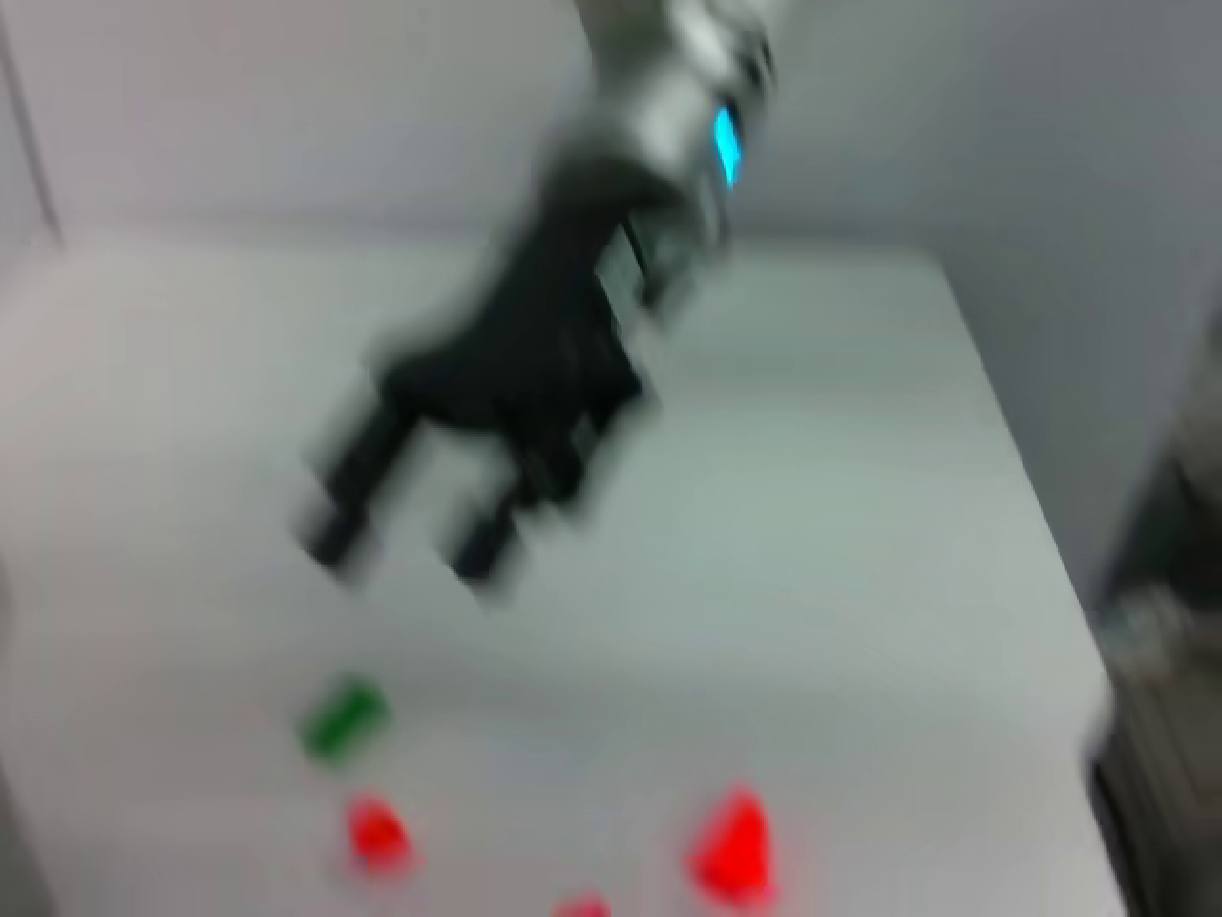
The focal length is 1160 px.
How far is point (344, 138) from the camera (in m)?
0.765
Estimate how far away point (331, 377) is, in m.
0.677
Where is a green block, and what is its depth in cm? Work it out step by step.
Position in the image: (354, 711)
Endpoints: (311, 754), (377, 688)
Span in the image = sqrt((377 - 311)^2 + (754 - 688)^2) = 93 px
True span ≈ 3.8 cm
Distance from the camera = focal length * true span / span in the image = 1160 * 3.8 / 93 = 47.4 cm
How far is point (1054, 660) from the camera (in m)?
0.492
